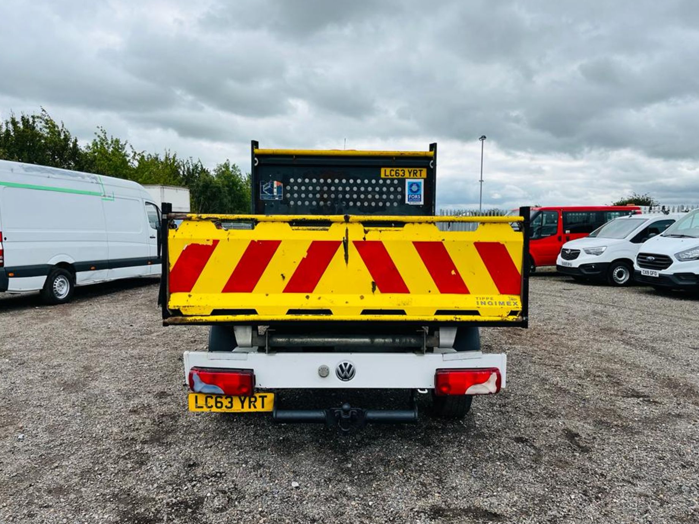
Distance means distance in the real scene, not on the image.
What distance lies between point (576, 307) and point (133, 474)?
7.92 meters

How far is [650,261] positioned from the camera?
9.67 m

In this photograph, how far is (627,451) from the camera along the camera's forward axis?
124 inches

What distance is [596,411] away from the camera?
382 cm

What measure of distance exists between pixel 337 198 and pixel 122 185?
7.36 meters

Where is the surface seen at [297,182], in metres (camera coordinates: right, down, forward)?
(-0.51, -0.78, 4.35)

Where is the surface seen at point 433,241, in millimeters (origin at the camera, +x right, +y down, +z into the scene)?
(490, -122, 2624)

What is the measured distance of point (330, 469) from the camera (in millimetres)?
2907

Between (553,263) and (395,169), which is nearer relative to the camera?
(395,169)

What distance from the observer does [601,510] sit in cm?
250

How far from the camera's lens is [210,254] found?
2.61 m

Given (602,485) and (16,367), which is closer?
(602,485)

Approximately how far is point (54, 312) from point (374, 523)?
7702 millimetres

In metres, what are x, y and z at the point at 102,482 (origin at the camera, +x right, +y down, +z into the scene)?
(-1.51, 1.34, 2.75)

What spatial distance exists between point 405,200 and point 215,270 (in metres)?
2.28

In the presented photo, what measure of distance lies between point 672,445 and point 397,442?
6.47 ft

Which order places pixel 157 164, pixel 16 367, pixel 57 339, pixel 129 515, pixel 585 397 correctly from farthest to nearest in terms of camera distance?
1. pixel 157 164
2. pixel 57 339
3. pixel 16 367
4. pixel 585 397
5. pixel 129 515

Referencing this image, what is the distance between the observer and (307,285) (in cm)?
264

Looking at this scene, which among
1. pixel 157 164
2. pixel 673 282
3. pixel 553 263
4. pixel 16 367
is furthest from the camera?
pixel 157 164

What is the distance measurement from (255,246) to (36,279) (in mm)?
7300

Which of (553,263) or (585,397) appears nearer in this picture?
(585,397)

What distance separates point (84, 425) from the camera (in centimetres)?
351

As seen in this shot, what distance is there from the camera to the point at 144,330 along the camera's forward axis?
6571 mm
